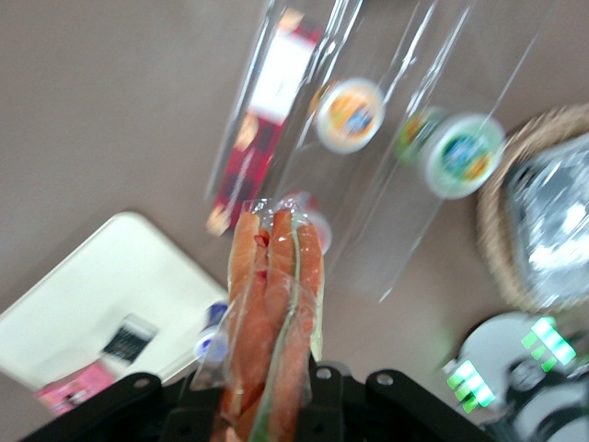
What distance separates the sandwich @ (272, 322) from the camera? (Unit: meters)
0.127 m
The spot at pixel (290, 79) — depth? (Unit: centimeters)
35.1 cm
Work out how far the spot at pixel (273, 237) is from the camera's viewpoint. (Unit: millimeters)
171 mm
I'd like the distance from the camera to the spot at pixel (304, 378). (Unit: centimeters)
10.6 cm
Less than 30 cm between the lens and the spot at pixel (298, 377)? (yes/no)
yes
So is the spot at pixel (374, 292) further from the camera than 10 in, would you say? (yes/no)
yes
